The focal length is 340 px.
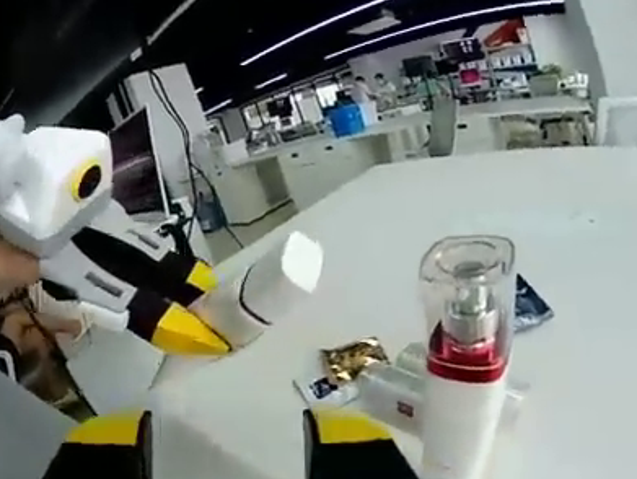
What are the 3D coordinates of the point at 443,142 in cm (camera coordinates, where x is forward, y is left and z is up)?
(194.4, -78.7, 58.1)

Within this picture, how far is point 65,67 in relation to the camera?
524 mm

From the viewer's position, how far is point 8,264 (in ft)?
0.509

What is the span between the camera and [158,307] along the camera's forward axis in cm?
18.8

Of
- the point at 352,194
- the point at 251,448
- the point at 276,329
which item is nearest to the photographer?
the point at 251,448

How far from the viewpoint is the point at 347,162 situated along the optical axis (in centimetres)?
272.7

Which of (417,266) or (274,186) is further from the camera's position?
(274,186)

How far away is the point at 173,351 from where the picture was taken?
7.45 inches

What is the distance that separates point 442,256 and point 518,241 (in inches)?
15.65

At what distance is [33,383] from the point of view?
1.019 meters

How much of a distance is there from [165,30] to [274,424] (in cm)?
428.5

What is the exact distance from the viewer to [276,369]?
0.346m

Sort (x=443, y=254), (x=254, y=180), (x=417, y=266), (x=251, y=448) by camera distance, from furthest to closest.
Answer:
1. (x=254, y=180)
2. (x=417, y=266)
3. (x=251, y=448)
4. (x=443, y=254)

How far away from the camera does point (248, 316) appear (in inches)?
6.84

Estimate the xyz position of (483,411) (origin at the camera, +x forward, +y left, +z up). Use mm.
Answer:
(127, -78, -72)

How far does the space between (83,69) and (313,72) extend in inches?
205.96

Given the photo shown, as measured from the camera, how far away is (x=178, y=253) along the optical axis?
0.230m

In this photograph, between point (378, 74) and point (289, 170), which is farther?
point (378, 74)

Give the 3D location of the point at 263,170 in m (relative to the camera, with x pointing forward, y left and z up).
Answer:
(3.793, 0.606, 0.785)

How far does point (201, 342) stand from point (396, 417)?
165mm

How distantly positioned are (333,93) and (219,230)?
3.038 m

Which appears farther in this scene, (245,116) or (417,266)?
(245,116)

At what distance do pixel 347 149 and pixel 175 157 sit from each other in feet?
8.084
